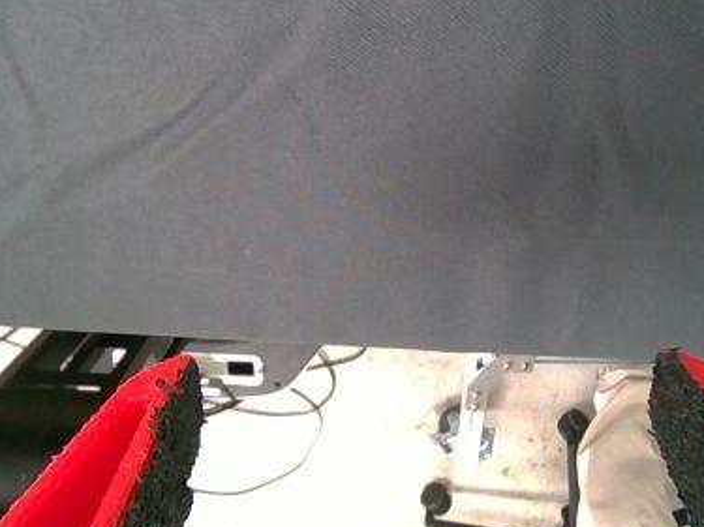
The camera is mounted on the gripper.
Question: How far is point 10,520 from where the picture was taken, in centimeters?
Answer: 7.1

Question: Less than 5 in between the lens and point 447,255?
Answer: no

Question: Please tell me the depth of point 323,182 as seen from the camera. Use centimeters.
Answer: 21.1

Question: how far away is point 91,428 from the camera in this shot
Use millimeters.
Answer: 83

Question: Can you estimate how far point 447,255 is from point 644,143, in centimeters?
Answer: 6.6

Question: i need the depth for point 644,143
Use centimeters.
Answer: 19.6

